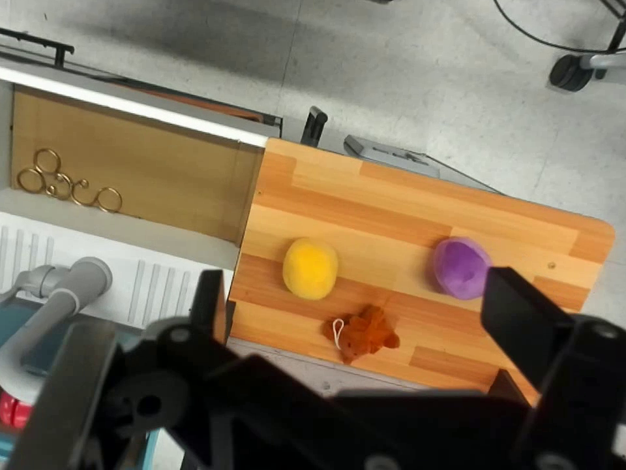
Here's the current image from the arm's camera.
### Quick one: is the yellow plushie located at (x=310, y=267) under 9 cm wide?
Yes

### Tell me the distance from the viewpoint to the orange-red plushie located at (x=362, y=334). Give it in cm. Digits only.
54

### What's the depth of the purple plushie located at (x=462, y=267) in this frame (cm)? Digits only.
49

